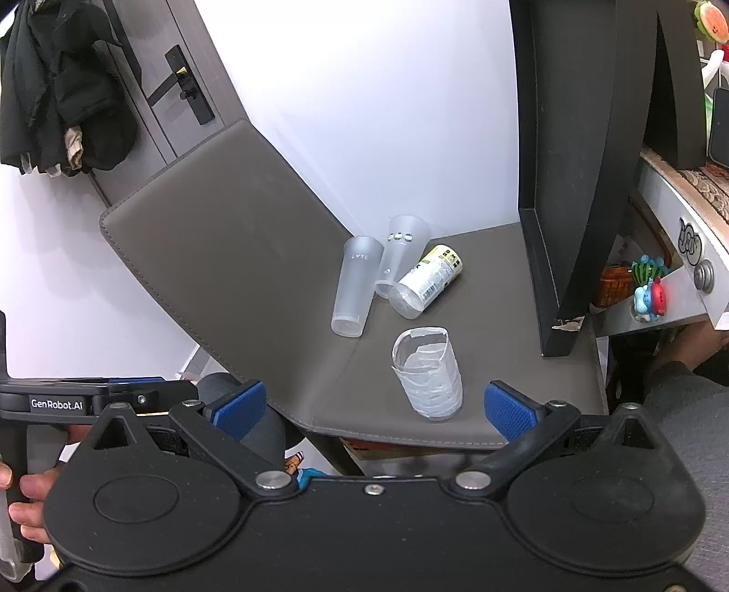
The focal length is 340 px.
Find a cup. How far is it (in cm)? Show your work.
Position in the image: (363, 251)
Endpoints: (338, 282), (373, 290)
Size in the image = √((373 - 338)² + (290 - 282)²) = 36 px
Real size ≈ 5.5 cm
Depth = focal length × real size / size in the image = 340 × 5.5 / 36 = 51.9 cm
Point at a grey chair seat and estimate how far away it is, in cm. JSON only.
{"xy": [226, 237], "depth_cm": 43.6}
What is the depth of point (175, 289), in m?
0.362
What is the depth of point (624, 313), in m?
0.286
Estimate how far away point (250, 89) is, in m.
0.478
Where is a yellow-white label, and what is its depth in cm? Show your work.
Position in the image: (428, 278)
Endpoints: (420, 261), (445, 287)
Size in the image = √((445 - 420)² + (287 - 261)²) = 36 px
Real size ≈ 5.0 cm
Depth = focal length × real size / size in the image = 340 × 5.0 / 36 = 47.2 cm
